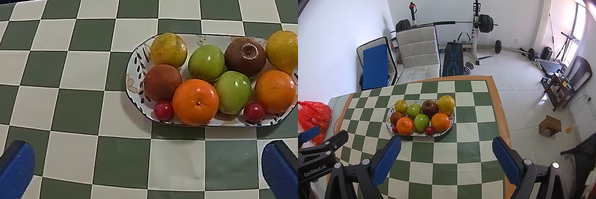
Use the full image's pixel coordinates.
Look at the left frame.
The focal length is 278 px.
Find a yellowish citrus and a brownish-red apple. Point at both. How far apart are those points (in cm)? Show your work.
Yellowish citrus: at (169, 49), depth ≈ 41.3 cm
Brownish-red apple: at (244, 57), depth ≈ 39.8 cm
Difference in the image plane ≈ 11.4 cm
Depth difference = 41.3 - 39.8 = 1.5 cm
Distance = √(difference in the image plane² + depth difference²) = √(11.4² + 1.5²) = 11.5 cm
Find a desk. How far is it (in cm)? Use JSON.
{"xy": [99, 188], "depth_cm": 37.1}
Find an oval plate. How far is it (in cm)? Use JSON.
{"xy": [137, 66], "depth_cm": 45.0}
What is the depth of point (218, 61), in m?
0.409
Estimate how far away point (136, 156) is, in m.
0.393
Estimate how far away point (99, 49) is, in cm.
49.8
